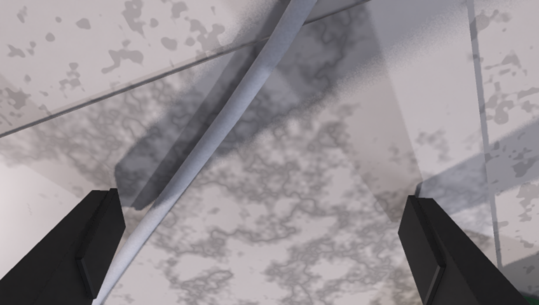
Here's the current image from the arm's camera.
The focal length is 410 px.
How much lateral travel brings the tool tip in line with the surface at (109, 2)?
Left: 3.7 centimeters

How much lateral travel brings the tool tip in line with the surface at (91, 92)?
Left: 4.7 centimeters

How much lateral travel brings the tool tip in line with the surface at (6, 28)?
Left: 6.5 centimeters

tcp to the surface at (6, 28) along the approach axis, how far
Approximately 0.6 centimeters

